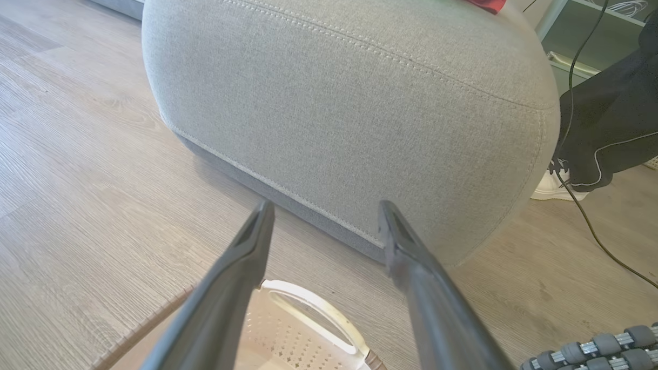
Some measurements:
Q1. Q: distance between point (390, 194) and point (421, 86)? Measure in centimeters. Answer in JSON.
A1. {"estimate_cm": 12.0}

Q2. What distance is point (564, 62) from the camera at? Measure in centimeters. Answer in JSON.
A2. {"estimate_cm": 123.3}

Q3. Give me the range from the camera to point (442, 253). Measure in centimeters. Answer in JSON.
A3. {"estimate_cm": 32.9}

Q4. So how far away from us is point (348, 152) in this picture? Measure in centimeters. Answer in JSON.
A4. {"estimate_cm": 29.7}

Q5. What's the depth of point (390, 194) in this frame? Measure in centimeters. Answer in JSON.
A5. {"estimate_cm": 30.1}

